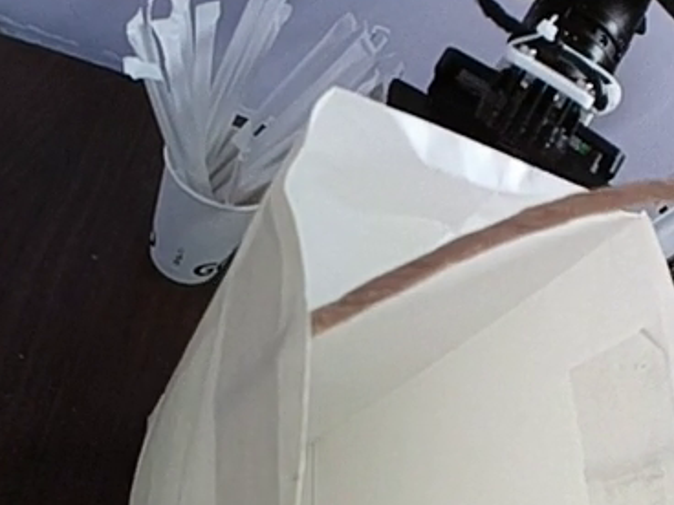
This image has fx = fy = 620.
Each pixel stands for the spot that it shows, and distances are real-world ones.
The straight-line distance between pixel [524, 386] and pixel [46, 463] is 29.9 cm.
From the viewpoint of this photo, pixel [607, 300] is 21.5 cm away.
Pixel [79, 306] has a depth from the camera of 43.1 cm.
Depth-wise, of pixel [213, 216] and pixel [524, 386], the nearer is pixel [524, 386].
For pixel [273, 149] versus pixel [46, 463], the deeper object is pixel [273, 149].
